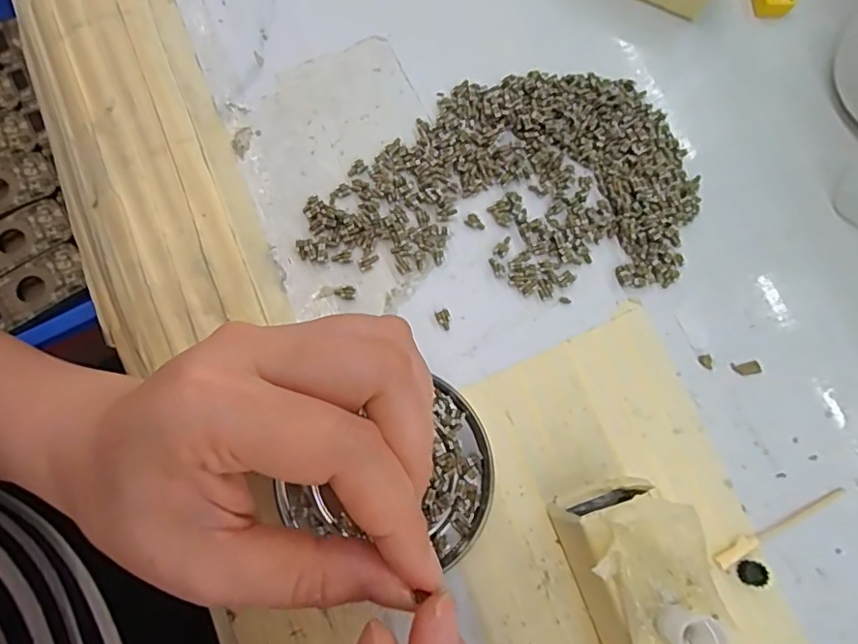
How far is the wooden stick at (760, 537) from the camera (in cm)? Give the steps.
Edges: (715, 564), (842, 489)
True size ≈ 5.6 cm
Size in pixels = √((842 − 715)² + (564 − 489)²) = 147 px
Focal length ≈ 570 px
Depth = focal length × true size / size in pixels = 570 × 5.6 / 147 = 21.7 cm
